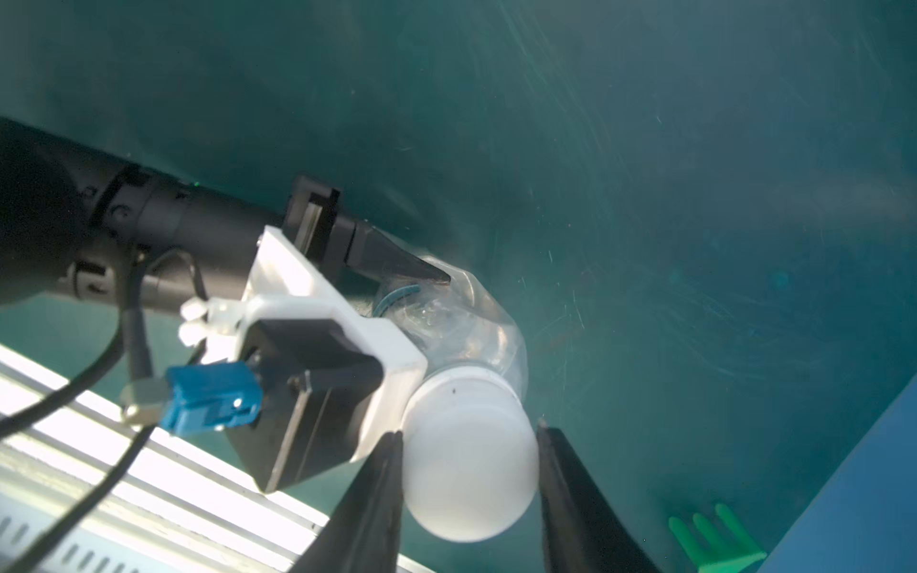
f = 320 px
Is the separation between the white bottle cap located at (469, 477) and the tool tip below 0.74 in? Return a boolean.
true
